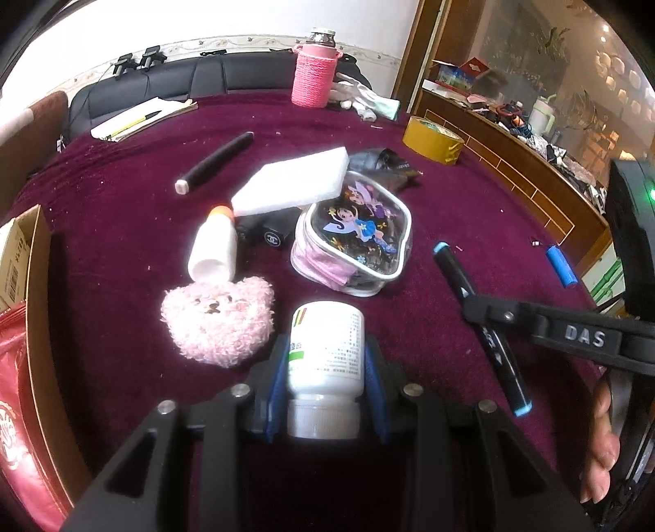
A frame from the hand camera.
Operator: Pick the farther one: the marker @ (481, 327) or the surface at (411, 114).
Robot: My answer is the surface at (411, 114).
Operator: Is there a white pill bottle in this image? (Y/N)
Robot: Y.
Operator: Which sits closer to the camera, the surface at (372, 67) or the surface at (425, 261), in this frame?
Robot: Going with the surface at (425, 261).
